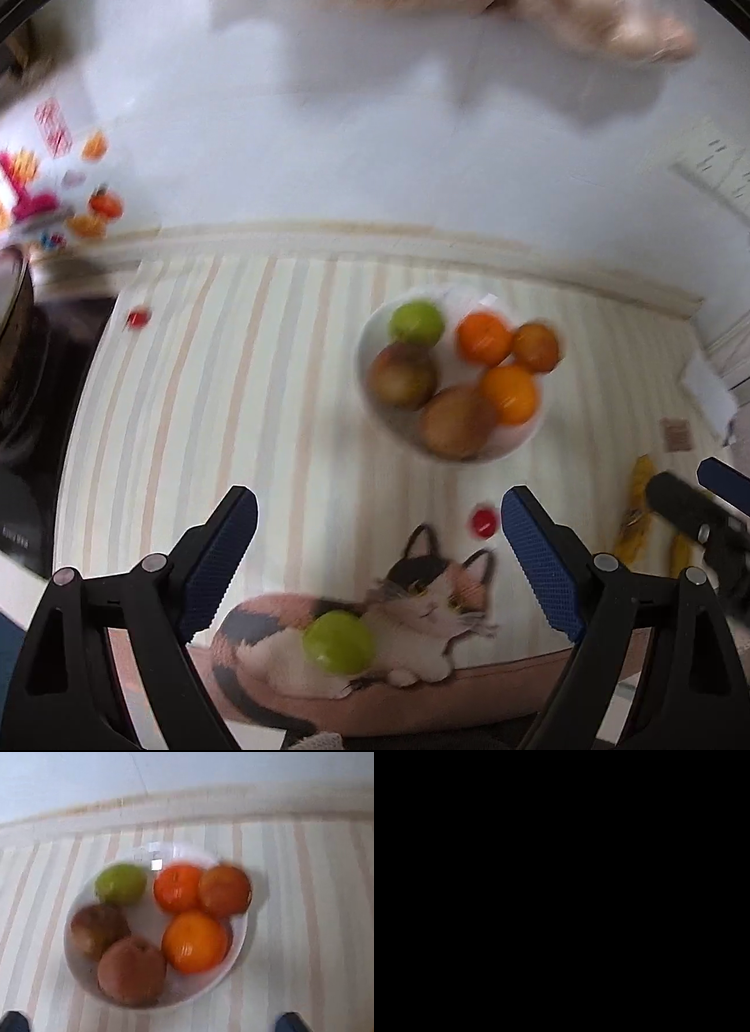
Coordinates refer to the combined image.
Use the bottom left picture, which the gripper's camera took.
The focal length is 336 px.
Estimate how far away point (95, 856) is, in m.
0.482
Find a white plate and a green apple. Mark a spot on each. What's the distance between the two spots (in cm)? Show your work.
White plate: at (238, 946), depth ≈ 32.7 cm
Green apple: at (121, 884), depth ≈ 37.9 cm
Gap in the image plane ≈ 13.8 cm
Depth gap = 37.9 - 32.7 = 5.2 cm
Total distance = sqrt(gap in the image plane^2 + depth gap^2) = sqrt(13.8^2 + 5.2^2) = 14.7 cm
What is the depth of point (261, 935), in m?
0.358
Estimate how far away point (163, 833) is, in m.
0.466
